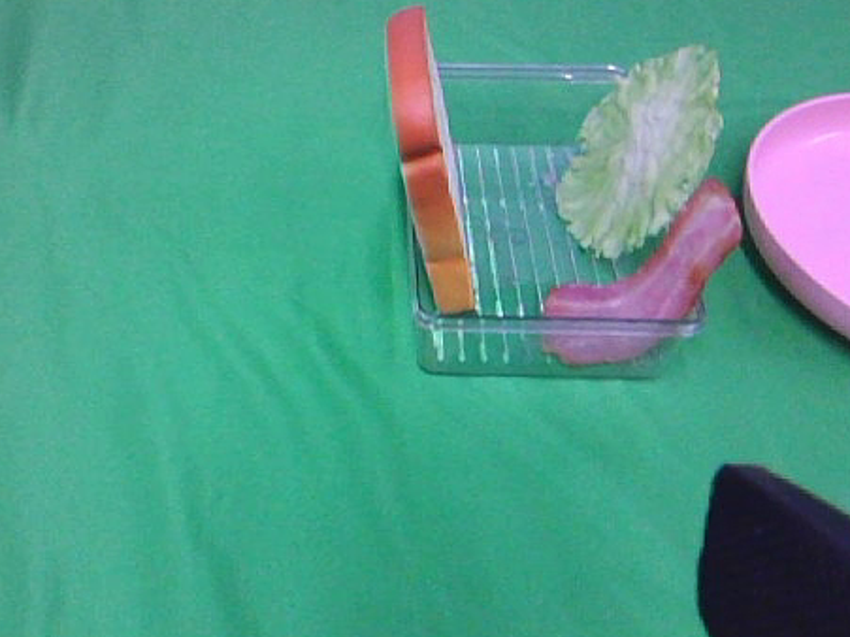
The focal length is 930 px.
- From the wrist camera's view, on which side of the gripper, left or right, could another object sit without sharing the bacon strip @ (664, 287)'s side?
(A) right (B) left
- B
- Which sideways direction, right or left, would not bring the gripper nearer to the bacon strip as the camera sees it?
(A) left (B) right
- A
